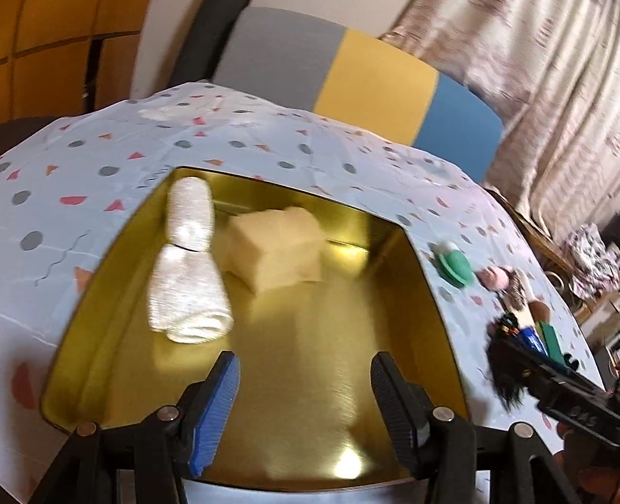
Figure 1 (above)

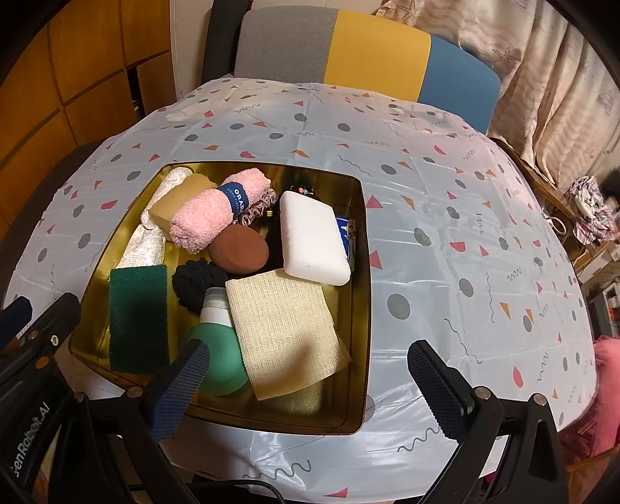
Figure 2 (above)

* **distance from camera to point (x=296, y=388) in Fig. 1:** 20 centimeters
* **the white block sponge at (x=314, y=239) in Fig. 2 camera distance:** 20 centimeters
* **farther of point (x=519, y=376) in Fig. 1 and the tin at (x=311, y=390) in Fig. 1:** The tin at (x=311, y=390) in Fig. 1
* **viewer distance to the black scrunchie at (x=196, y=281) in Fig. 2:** 20 centimeters
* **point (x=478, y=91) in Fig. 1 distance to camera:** 95 centimeters
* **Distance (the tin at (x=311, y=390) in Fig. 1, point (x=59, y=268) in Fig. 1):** 25 centimeters
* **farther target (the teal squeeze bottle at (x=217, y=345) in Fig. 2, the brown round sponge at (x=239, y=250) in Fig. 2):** The brown round sponge
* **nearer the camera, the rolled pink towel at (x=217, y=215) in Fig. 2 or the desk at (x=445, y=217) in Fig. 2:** The rolled pink towel
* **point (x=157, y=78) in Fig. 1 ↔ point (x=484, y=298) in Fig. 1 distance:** 150 centimeters
